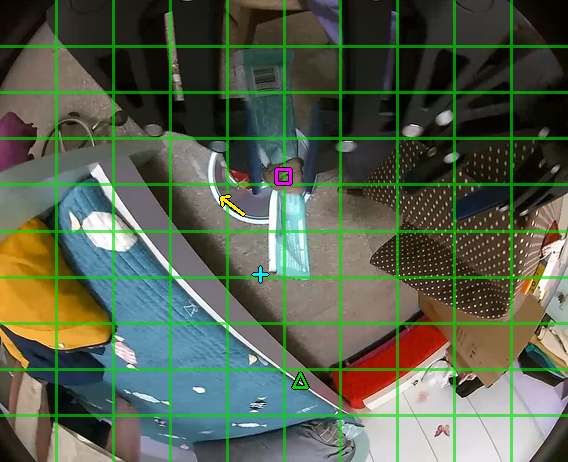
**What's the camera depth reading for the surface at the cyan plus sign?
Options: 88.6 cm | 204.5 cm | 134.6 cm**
88.6 cm

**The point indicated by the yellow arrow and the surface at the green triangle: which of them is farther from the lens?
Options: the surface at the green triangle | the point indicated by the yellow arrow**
the surface at the green triangle

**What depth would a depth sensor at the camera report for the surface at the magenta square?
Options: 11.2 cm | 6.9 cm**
11.2 cm

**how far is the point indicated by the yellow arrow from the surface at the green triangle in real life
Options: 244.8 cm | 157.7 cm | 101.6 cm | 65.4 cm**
65.4 cm

